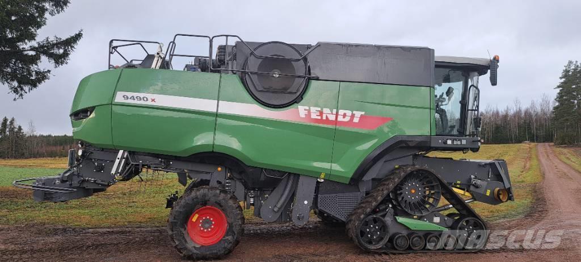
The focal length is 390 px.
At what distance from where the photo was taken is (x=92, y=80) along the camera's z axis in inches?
253

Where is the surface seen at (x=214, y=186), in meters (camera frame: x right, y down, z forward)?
(-1.25, 0.90, 6.44)

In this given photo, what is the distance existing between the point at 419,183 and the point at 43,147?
88134 mm

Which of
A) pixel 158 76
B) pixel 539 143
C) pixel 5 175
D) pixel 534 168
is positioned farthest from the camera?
pixel 539 143

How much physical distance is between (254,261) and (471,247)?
3774mm

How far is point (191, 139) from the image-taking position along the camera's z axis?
241 inches

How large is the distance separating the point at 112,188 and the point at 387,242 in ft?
43.0

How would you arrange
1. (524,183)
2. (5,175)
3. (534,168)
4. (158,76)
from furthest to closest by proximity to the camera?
(534,168)
(5,175)
(524,183)
(158,76)

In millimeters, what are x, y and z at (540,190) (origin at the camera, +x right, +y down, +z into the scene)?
(10882, 2563, 17109)

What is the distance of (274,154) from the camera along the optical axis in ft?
20.7

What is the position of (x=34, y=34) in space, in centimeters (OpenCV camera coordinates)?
(-835, -315, 1287)

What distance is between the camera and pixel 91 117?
6.25m

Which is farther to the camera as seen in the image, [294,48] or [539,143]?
[539,143]

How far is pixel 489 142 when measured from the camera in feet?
232

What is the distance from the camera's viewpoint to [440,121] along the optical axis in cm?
716

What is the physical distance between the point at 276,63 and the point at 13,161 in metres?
54.5

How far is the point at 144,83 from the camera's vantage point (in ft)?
20.2

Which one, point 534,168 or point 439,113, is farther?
point 534,168

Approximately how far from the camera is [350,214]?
21.9ft

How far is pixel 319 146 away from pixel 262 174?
1065 millimetres

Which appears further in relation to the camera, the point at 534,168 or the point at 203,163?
the point at 534,168

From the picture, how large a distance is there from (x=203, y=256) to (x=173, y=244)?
492 mm

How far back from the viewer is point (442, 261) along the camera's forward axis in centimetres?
623
